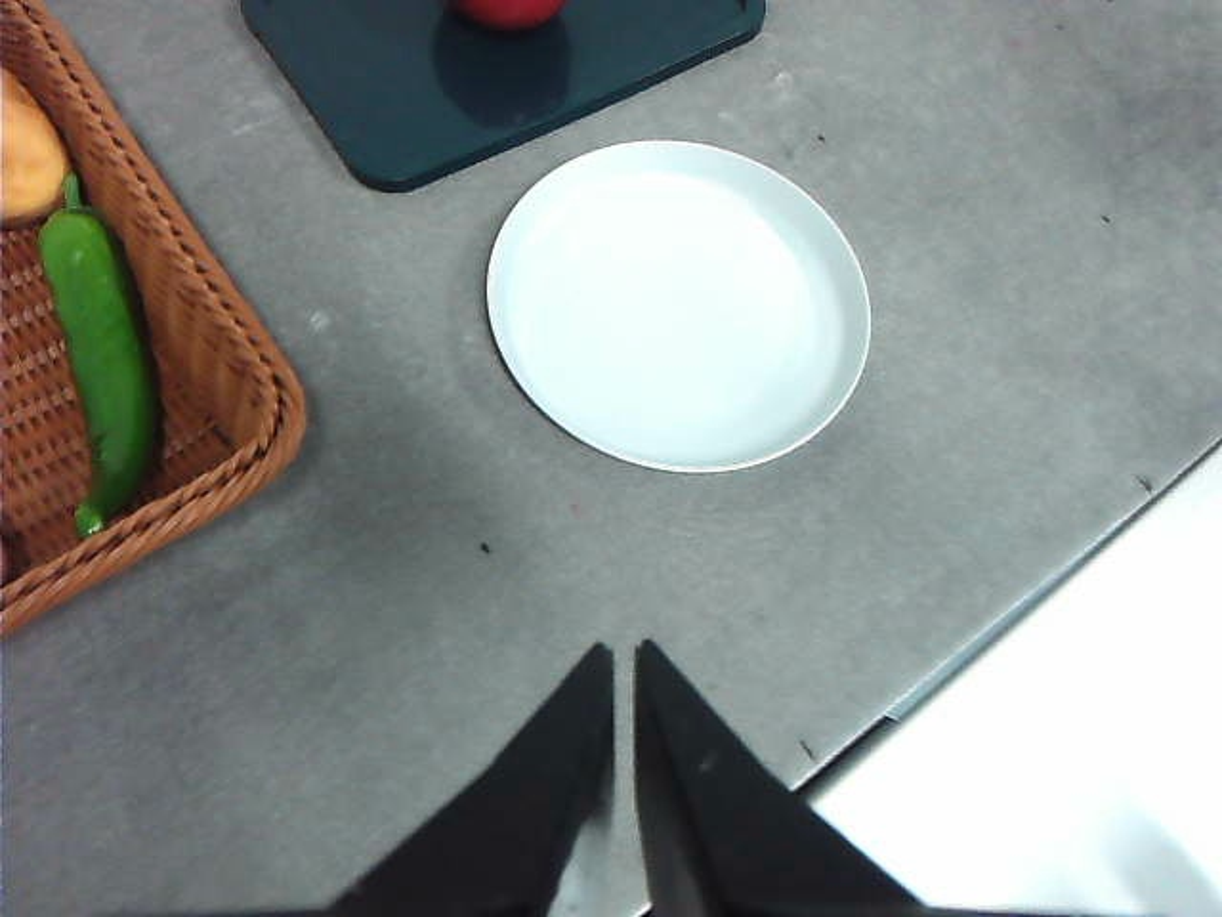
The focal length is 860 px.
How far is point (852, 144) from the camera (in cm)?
49.1
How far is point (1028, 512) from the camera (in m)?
0.41
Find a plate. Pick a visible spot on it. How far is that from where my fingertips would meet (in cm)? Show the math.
Where the fingertips would meet: at (632, 668), depth: about 12.3 cm
Plate: at (676, 302), depth: about 43.2 cm
Forward = object depth - fingertip depth = 43.2 - 12.3 = 30.9 cm
Right of the fingertips: about 2.5 cm
Down from the fingertips: about -10.8 cm
Distance = sqrt(forward^2 + right^2 + down^2) = sqrt(30.9^2 + 2.5^2 + (-10.8)^2) = 32.8 cm
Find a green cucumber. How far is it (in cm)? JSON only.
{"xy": [105, 354], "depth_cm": 35.1}
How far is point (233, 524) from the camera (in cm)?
36.7
